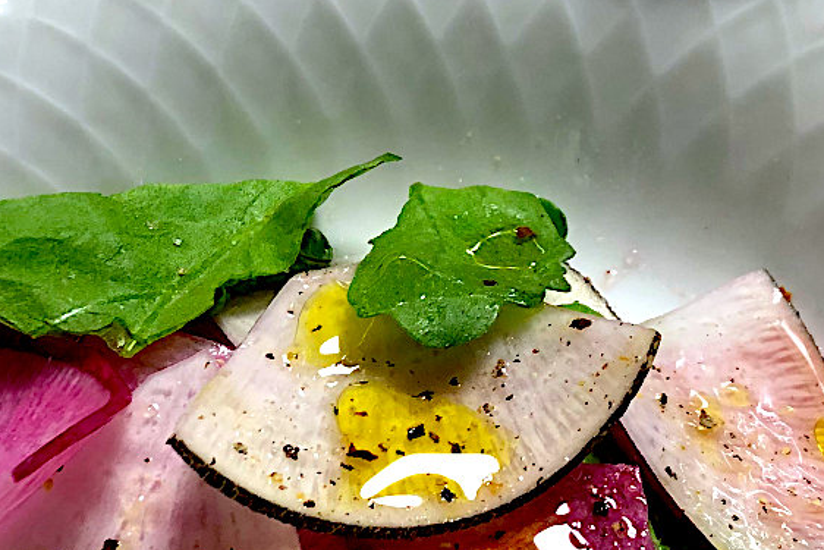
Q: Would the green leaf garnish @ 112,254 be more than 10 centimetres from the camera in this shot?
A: Yes
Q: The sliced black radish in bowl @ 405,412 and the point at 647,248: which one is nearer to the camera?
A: sliced black radish in bowl @ 405,412
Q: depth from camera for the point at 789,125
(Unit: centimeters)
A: 25.4
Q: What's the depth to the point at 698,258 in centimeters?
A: 26.5
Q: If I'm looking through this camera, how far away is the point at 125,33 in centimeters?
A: 25.1
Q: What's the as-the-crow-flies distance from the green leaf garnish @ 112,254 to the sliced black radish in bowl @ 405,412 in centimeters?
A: 3.7
